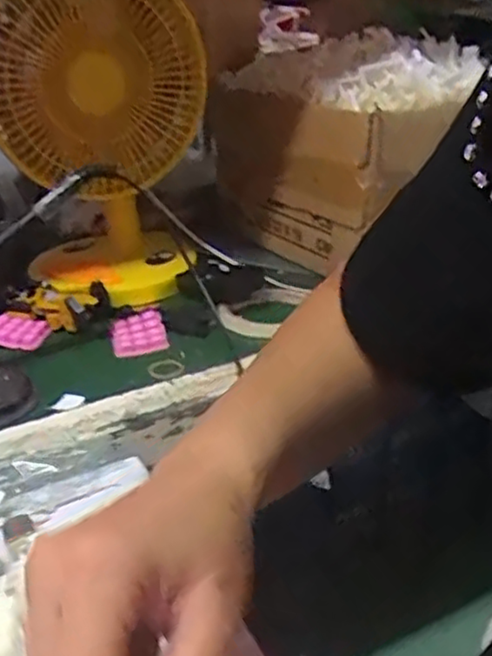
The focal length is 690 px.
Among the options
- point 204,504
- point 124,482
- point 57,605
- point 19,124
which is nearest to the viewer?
point 57,605

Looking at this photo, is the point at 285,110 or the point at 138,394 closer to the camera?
the point at 138,394

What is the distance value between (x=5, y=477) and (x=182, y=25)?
0.455 metres

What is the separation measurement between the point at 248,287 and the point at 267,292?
21 millimetres

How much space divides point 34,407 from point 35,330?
15.3 cm

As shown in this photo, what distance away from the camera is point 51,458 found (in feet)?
1.605

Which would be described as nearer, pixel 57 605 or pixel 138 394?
pixel 57 605

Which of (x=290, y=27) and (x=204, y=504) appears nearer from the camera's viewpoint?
(x=204, y=504)

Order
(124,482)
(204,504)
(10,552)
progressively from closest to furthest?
1. (204,504)
2. (10,552)
3. (124,482)

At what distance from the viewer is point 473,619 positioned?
43.12 inches

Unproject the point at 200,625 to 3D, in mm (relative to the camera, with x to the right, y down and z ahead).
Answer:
(-15, 100, 228)

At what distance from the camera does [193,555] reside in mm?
238

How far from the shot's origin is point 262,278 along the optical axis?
72.5 cm

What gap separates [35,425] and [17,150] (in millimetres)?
280

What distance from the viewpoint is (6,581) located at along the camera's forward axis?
376 millimetres

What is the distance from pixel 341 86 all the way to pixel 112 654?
0.631 m

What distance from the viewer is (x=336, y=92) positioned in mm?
720

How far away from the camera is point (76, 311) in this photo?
69.1 centimetres

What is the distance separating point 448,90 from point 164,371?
0.397 metres

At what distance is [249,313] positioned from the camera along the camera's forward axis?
2.326 feet

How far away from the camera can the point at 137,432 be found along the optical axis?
52.7 cm

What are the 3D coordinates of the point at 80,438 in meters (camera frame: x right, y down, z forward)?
(-0.123, 0.083, 0.507)

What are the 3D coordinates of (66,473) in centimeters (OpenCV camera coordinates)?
(-12.7, 10.3, 47.9)
